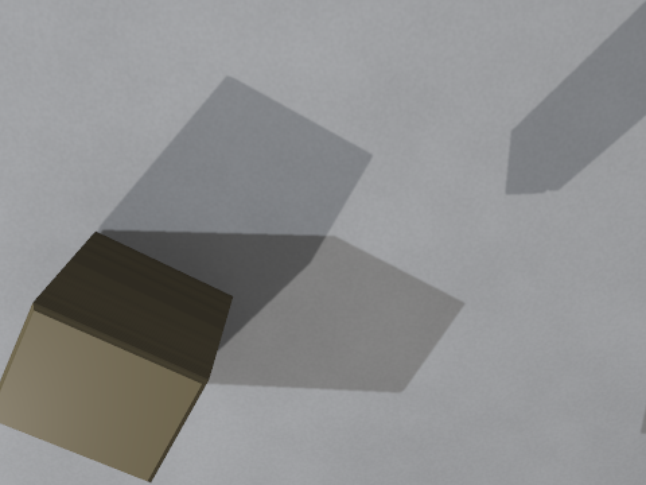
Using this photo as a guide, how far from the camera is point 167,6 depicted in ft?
0.39

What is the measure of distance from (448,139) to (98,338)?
7.1 centimetres

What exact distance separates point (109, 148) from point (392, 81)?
0.05 metres

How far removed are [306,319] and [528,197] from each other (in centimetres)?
5.1

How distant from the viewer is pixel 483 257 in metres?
0.14

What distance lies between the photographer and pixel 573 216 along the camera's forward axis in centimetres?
13.1

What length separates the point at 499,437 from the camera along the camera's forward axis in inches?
5.97

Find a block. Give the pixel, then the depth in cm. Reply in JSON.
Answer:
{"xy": [112, 357], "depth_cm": 10.7}

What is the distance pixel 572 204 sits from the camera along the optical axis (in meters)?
0.13

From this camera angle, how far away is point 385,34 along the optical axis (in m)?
0.12

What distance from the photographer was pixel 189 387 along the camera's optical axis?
0.11 meters

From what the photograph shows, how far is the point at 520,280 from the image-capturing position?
13.7 cm

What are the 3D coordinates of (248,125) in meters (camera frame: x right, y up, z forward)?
(-0.014, 0.021, 0.125)

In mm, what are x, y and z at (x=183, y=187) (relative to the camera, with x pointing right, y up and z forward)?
(-27, 10, 130)
